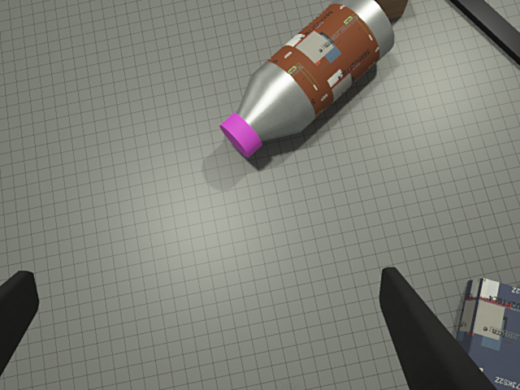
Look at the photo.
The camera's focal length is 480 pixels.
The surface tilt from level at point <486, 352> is 0 deg.
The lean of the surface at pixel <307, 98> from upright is 45 deg.
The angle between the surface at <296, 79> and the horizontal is 13 deg.
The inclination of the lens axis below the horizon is 76 deg.
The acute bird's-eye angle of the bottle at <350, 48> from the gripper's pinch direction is 42 deg.
